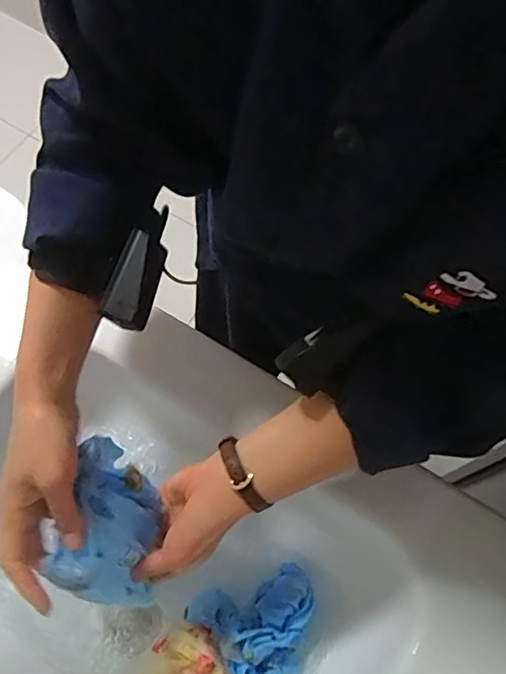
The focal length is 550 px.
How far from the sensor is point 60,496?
381 mm

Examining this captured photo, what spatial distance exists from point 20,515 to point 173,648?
226mm

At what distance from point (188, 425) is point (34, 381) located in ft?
0.722

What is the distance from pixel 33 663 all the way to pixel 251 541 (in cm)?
24.7

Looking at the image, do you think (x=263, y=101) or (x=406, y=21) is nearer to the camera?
(x=406, y=21)

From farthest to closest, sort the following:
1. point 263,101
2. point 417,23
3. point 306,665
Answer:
point 306,665 > point 263,101 > point 417,23

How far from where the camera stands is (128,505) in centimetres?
44.4

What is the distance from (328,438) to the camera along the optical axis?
393 millimetres

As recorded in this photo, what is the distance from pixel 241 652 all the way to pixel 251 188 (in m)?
0.417

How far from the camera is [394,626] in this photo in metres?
0.483

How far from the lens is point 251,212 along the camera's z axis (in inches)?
13.24

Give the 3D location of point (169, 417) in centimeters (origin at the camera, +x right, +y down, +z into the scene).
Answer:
(-9.1, 8.8, 58.2)

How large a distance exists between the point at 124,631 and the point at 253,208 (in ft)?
1.360

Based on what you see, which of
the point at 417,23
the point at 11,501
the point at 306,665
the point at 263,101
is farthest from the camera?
the point at 306,665

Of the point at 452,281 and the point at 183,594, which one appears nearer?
the point at 452,281

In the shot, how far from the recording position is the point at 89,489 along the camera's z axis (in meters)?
0.406

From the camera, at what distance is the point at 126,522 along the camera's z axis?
440 mm

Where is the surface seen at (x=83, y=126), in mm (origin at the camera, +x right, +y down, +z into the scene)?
(-115, -140, 379)

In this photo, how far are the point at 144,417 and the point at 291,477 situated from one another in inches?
8.82

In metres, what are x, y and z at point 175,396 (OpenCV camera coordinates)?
(-0.085, 0.065, 0.588)

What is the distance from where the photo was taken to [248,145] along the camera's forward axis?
0.988 feet

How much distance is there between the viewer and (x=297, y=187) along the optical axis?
29.9 cm

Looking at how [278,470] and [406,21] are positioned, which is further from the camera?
[278,470]
